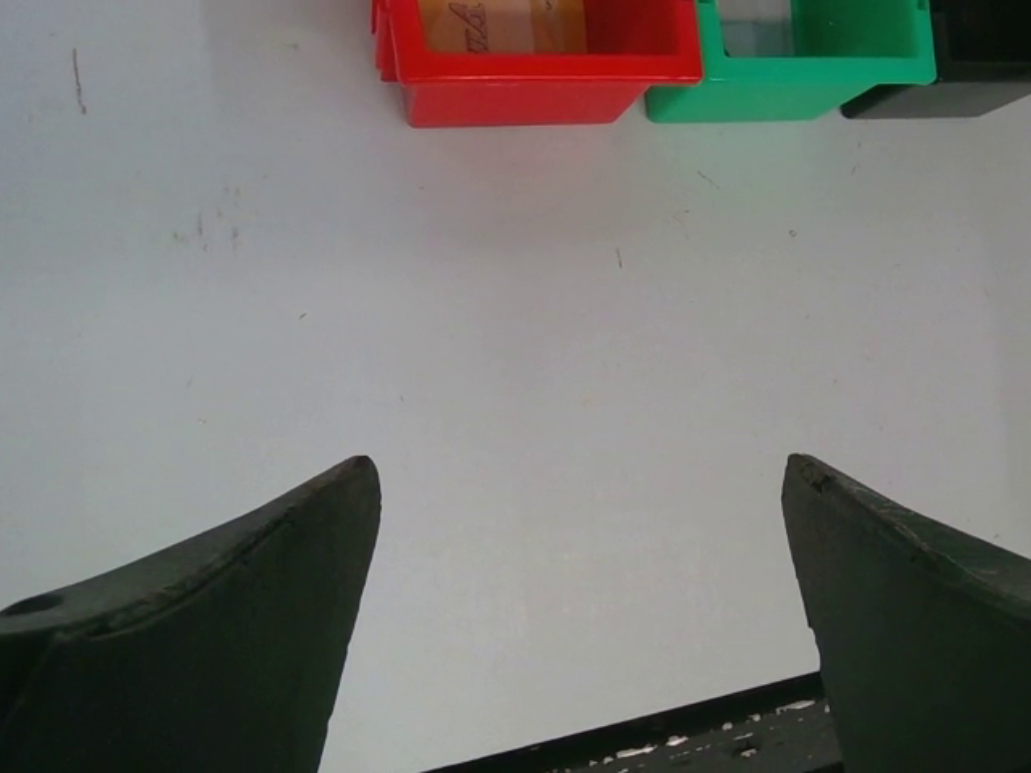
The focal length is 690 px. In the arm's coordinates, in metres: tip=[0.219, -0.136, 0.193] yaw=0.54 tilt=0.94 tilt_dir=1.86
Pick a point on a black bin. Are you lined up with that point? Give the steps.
Black bin: at (1012, 65)
Going straight down, the gripper lands at: (455, 435)
Gap right in the image ≈ 0.259 m
Gap up in the image ≈ 0.178 m
Image right, in the arm's axes = (cos(yaw), sin(yaw)) = (cos(0.54), sin(0.54)) = (0.858, 0.514)
Image up, in the arm's axes = (-sin(yaw), cos(yaw)) = (-0.514, 0.858)
Move = gap right * image right + gap up * image up = 0.259 * (0.858, 0.514) + 0.178 * (-0.514, 0.858) = (0.131, 0.286) m
New position = tip + move = (0.219, -0.136) + (0.131, 0.286) = (0.350, 0.150) m
Distance to move = sqrt(0.131^2 + 0.286^2) = 0.315 m
Lined up (within 0.02 m)? 0.315 >= 0.02, so no
